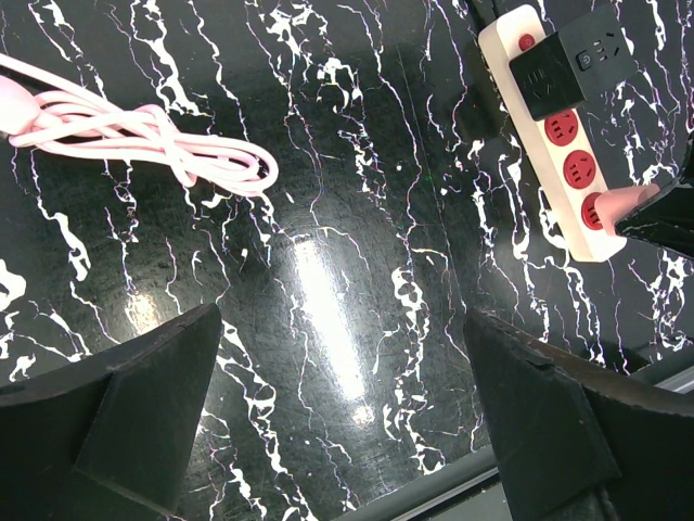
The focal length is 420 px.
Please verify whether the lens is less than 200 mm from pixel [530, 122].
no
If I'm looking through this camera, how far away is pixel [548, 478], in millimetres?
About 90 mm.
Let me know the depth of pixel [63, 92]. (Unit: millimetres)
Somewhere near 287 mm.
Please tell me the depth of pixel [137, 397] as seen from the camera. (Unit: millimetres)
Around 92 mm.
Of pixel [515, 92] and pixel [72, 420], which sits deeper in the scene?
The farther one is pixel [515, 92].
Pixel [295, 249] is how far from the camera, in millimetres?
Looks like 359 mm.
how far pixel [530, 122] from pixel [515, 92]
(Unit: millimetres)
Just about 30 mm.
